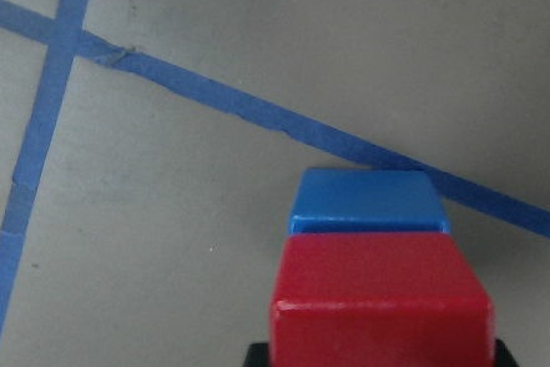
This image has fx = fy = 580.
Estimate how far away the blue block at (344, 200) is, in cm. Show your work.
Real size ≈ 4.8 cm
Opposite edges: (293, 201), (439, 199)
Size in the image = √((439 - 293)² + (201 - 199)²) = 146 px
Distance from the camera = focal length · real size / size in the image = 580 · 4.8 / 146 = 19.1 cm
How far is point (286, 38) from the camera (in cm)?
20.7
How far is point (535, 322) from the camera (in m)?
0.24
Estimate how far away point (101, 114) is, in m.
0.22
